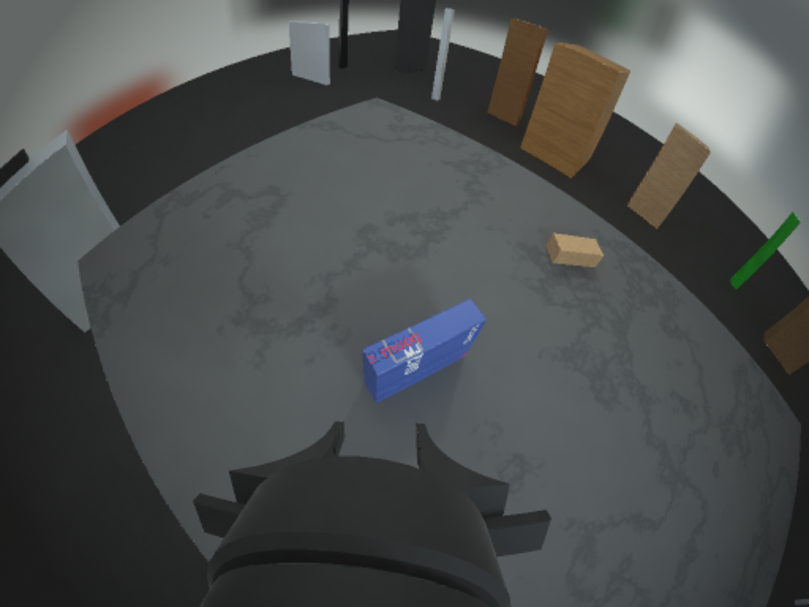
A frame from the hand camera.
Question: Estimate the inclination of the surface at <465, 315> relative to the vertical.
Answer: roughly 90°

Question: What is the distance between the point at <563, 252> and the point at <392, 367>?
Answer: roughly 28.3 cm

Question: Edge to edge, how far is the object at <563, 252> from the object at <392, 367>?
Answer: roughly 18.6 cm

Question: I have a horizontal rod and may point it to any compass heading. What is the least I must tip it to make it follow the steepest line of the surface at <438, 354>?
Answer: roughly 90°

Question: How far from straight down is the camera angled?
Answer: roughly 33°

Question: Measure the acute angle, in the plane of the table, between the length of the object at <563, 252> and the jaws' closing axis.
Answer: roughly 2°

